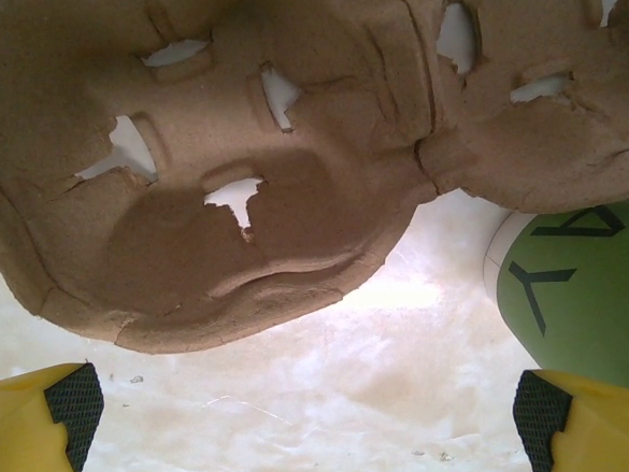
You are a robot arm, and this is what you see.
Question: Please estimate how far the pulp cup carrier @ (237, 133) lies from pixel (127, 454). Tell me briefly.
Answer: Somewhere around 15cm.

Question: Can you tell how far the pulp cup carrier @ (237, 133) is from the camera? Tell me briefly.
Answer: About 14cm.

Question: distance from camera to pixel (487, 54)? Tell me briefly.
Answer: 14cm, roughly.

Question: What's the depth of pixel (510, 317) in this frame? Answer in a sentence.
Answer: I'd say 15cm.

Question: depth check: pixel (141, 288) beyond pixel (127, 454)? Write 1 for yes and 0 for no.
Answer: 0

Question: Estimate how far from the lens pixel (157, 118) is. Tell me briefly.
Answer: Looks like 13cm.

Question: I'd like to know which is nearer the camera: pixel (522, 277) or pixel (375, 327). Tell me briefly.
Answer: Pixel (522, 277).

